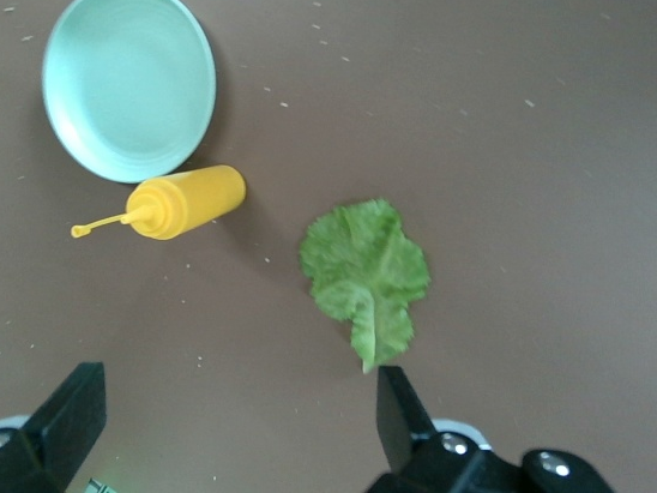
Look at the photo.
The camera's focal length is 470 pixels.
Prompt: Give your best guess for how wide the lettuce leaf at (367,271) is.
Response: Approx. 10.7 centimeters

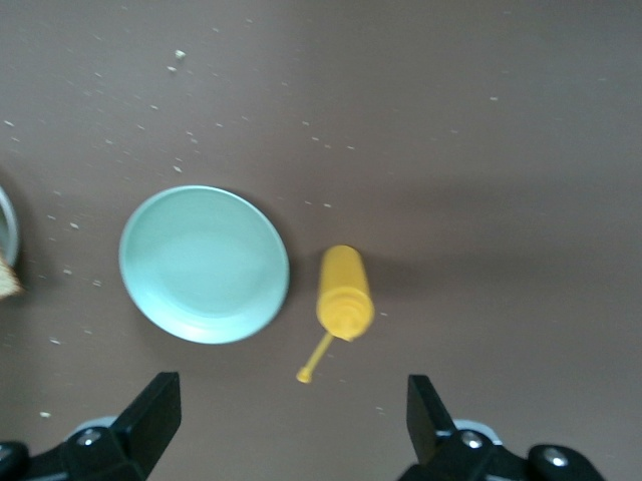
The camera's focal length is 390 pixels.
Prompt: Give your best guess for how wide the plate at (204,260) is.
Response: Approx. 20.0 centimeters

